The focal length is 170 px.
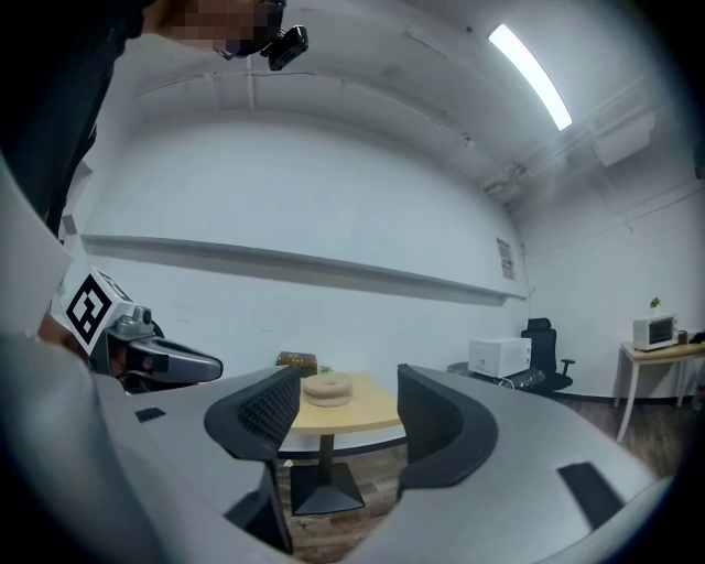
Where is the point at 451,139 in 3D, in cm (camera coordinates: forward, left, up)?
(148.1, -121.1, 174.7)

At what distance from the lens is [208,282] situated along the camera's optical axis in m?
0.91

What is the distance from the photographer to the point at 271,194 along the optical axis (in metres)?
1.00

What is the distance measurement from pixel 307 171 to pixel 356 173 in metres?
0.41

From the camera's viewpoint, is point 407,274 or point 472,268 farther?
point 472,268

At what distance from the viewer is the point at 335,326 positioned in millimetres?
1137

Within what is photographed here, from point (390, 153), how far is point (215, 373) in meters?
2.08

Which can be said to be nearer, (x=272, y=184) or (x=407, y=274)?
(x=272, y=184)

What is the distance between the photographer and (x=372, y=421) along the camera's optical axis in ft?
1.68

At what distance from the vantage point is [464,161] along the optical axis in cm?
176.1

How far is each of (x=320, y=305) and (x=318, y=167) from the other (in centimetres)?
107.5

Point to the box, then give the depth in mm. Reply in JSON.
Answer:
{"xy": [294, 360], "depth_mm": 865}

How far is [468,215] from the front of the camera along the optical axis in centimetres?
173.6

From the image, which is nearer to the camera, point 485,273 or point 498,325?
point 485,273

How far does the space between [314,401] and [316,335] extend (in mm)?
514

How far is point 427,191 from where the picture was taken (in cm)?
154.7

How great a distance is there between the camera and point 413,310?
53.96 inches

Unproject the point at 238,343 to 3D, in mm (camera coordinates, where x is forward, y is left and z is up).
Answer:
(912, 721, -388)
